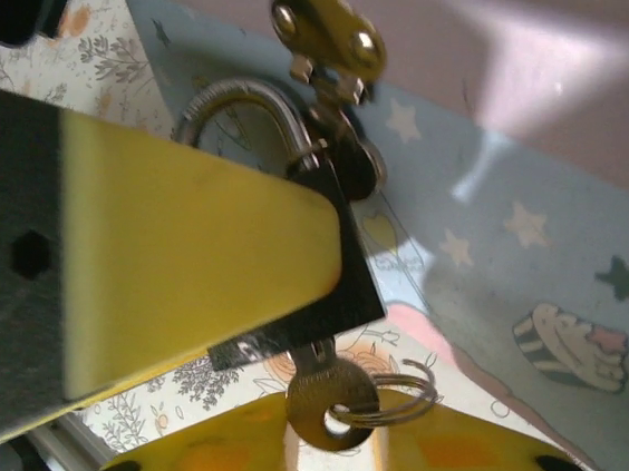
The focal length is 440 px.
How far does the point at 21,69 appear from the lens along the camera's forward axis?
43.2cm

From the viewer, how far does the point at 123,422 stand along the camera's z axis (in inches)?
10.44

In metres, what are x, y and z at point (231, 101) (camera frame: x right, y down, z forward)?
(-0.016, -0.025, 0.084)

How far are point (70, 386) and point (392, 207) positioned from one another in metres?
0.056

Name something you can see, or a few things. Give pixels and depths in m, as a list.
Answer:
- padlock (344, 297): 0.069 m
- key (327, 406): 0.080 m

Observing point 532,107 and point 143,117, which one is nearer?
point 532,107

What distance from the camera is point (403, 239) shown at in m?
0.082

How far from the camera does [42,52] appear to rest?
415 millimetres

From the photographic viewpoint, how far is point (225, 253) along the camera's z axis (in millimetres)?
58

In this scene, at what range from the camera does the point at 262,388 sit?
0.216 m

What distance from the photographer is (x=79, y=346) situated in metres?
0.050

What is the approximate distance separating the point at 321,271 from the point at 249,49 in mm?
47

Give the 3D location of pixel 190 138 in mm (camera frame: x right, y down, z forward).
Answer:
(-24, -19, 85)

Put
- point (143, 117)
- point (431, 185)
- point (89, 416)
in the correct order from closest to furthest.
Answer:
point (431, 185)
point (89, 416)
point (143, 117)

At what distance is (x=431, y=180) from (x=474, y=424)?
0.136 ft

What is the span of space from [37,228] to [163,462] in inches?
1.49

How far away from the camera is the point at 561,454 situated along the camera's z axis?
6.1 cm

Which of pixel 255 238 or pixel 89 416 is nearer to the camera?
pixel 255 238
